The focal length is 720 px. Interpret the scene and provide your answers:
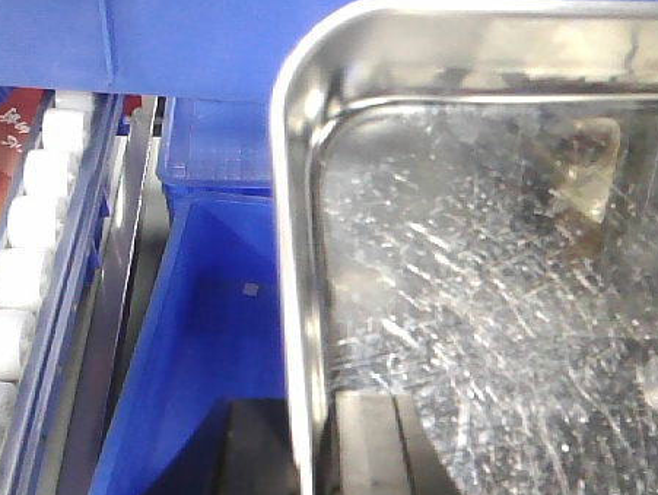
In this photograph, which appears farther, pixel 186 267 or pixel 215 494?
pixel 186 267

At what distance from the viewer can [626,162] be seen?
7.78 inches

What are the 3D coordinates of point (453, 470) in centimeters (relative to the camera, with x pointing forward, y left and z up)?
(15.9, -2.7, -4.8)

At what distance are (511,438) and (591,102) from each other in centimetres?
9.6

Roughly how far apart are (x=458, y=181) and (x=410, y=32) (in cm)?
3.9

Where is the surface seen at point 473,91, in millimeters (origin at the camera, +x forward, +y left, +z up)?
(196, -39, 42)

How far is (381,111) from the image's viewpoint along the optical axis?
190mm

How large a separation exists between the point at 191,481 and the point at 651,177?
0.157 m

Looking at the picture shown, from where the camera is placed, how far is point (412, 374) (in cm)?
15.7

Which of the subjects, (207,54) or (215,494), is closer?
(215,494)

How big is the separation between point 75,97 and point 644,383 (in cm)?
35.8

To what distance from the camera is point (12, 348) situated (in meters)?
0.311

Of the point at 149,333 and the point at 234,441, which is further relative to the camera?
the point at 149,333

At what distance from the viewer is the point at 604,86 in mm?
200

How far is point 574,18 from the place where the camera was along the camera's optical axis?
0.181 metres

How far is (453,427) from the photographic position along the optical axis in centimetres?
15.9

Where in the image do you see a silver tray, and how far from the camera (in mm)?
(536, 311), 175 mm

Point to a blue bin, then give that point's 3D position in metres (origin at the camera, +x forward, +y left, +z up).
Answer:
[207,339], at (0.881, 0.149, -0.113)

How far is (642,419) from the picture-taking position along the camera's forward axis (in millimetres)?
173
